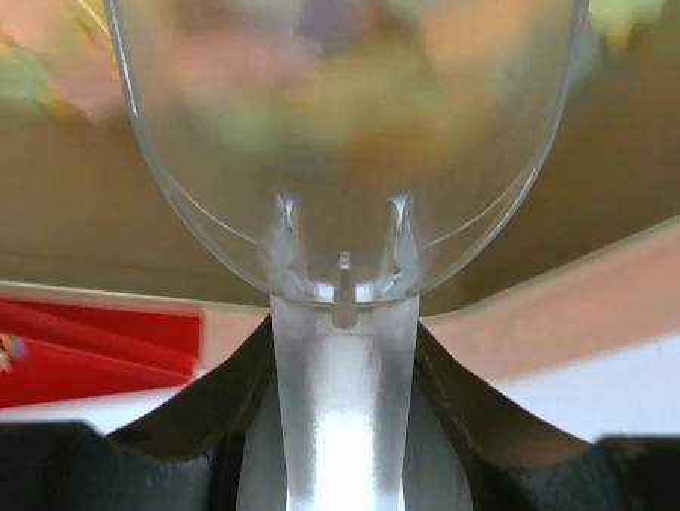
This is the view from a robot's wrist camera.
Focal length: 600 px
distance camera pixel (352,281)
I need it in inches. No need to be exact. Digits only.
4

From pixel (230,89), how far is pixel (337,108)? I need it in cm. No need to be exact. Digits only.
2

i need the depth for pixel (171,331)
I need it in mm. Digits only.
222

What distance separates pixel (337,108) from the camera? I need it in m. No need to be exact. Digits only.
0.11

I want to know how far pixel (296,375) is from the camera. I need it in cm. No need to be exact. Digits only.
11

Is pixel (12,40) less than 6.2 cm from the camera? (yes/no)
no

